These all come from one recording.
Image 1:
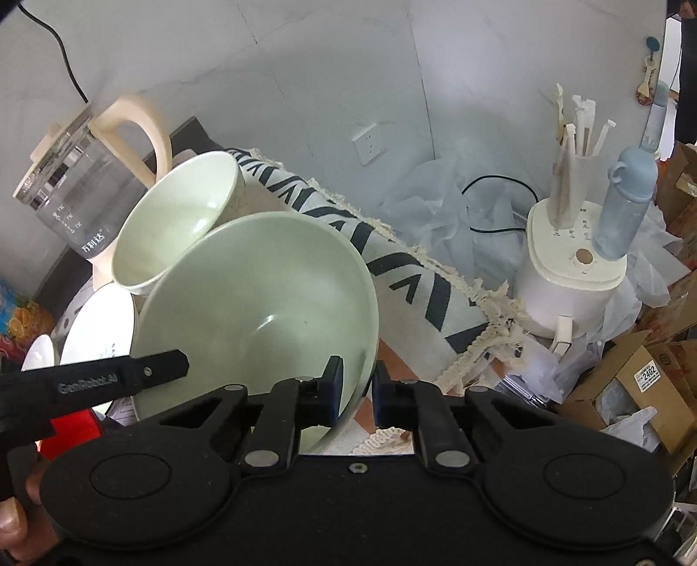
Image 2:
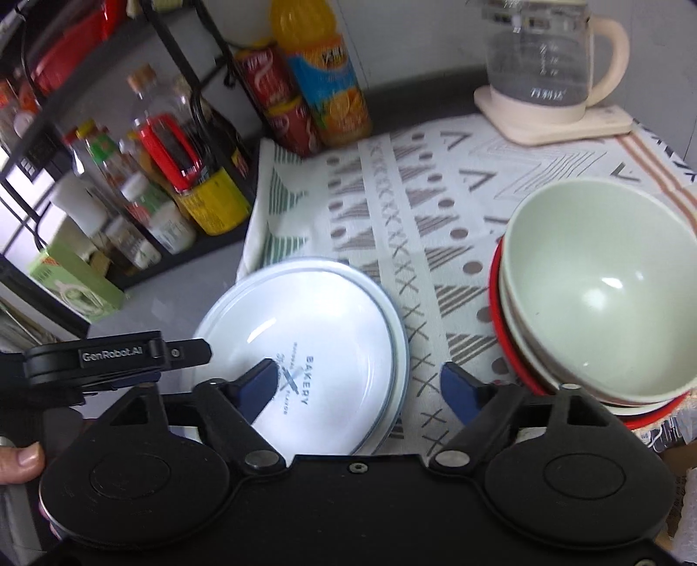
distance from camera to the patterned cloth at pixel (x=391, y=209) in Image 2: 335 mm
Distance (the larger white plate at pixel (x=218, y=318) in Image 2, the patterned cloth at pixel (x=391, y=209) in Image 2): 206 mm
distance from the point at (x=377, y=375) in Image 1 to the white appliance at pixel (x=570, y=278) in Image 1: 460 mm
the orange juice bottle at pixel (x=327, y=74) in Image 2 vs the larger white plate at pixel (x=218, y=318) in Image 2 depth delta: 53 mm
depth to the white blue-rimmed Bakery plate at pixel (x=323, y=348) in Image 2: 260 mm
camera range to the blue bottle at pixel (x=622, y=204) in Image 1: 325 mm
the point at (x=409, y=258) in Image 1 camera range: 233 mm
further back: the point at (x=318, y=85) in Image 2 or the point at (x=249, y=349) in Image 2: the point at (x=318, y=85) in Image 2
